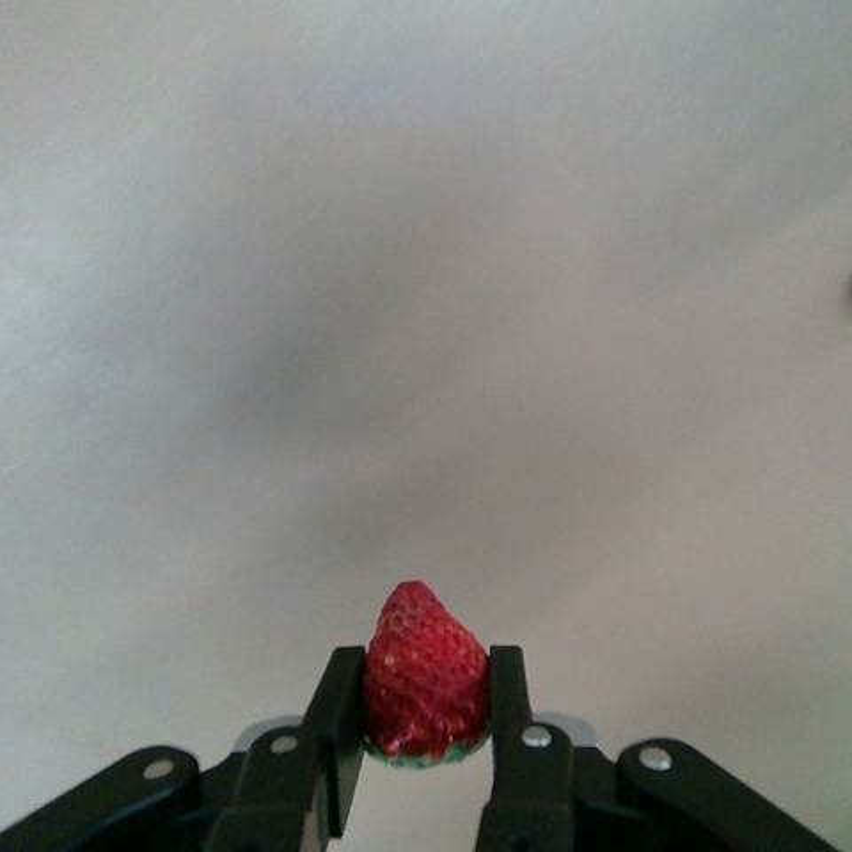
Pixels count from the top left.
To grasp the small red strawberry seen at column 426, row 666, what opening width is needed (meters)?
0.026 m

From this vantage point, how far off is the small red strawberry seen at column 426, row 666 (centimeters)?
14.0 cm

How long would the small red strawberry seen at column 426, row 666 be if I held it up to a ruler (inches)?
1.5 in

